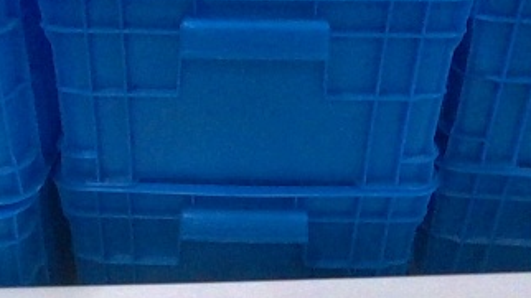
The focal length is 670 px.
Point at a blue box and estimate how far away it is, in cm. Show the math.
Location: (271, 81)
Endpoints: (53, 44), (455, 44)
Size in the image = 455 - 53 = 402 px
True size: about 28.6 cm
Distance from the camera = focal length * true size / size in the image = 670 * 28.6 / 402 = 47.7 cm
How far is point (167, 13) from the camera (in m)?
0.457
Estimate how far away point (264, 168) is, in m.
0.529
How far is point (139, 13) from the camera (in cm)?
45.9
